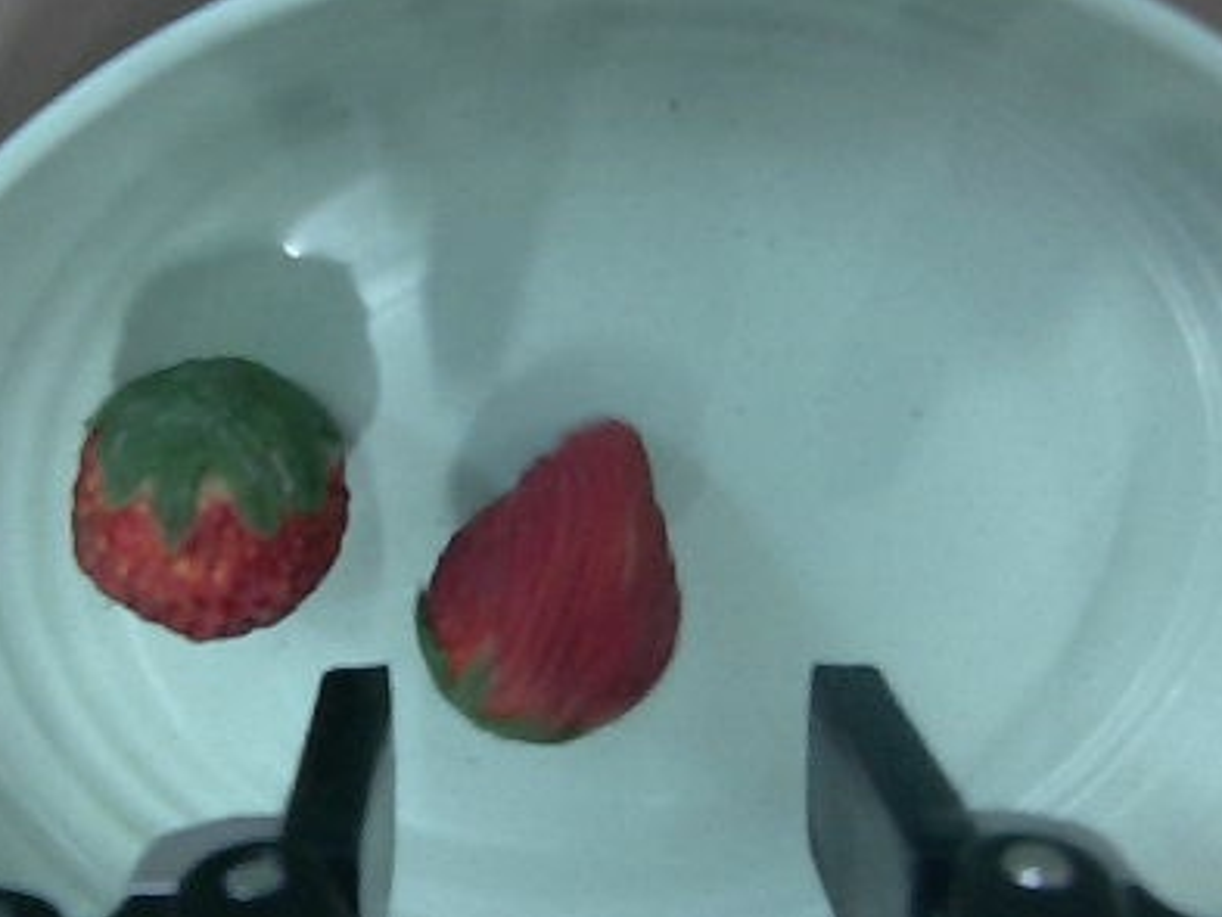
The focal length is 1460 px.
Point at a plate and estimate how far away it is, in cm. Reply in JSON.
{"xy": [1030, 359], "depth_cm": 17.2}
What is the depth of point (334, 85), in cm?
14.3
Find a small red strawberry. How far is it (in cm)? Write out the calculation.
Position in the image: (209, 483)
Endpoints: (209, 359), (209, 638)
Size in pixels = 638 − 359 = 279 px
True size ≈ 3.1 cm
Depth = focal length × true size / size in pixels = 1460 × 3.1 / 279 = 16.2 cm
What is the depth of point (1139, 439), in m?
0.178
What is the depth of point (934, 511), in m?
0.186
